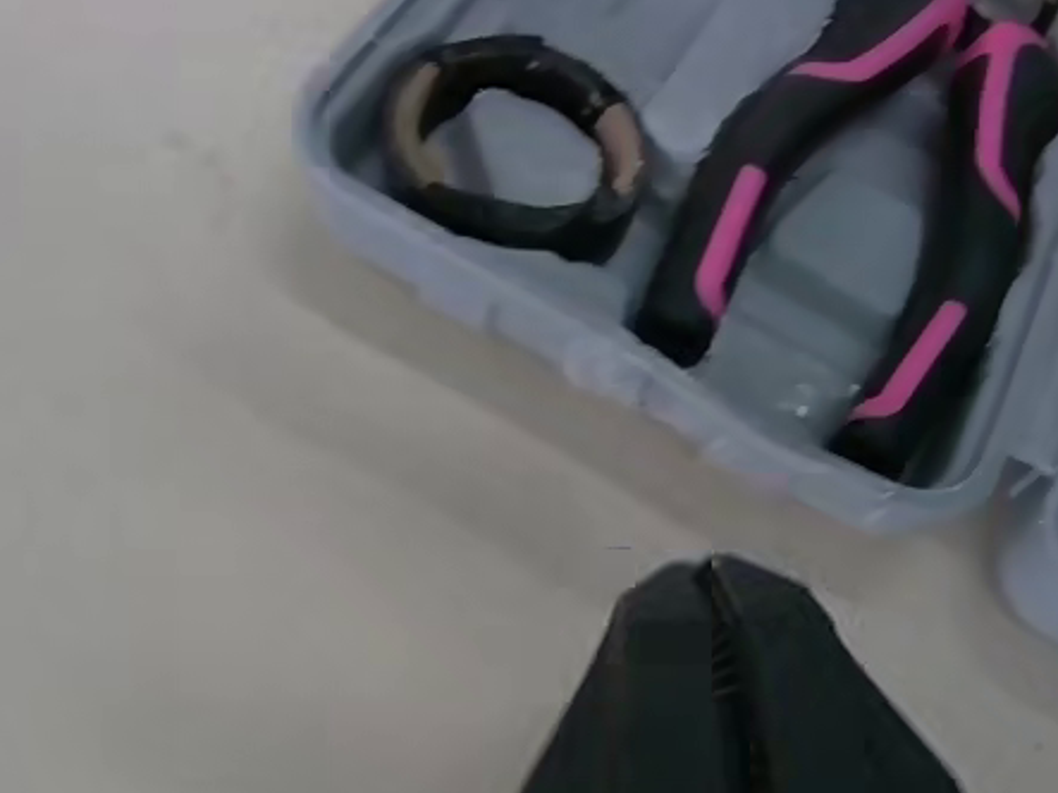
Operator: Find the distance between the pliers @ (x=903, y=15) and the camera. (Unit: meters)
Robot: ~0.174 m
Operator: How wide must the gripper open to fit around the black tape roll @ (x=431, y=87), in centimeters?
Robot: ~4.3 cm
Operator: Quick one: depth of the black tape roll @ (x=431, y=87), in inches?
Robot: ~5.9 in
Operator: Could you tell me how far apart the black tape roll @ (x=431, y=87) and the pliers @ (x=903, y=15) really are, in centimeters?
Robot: ~9.0 cm
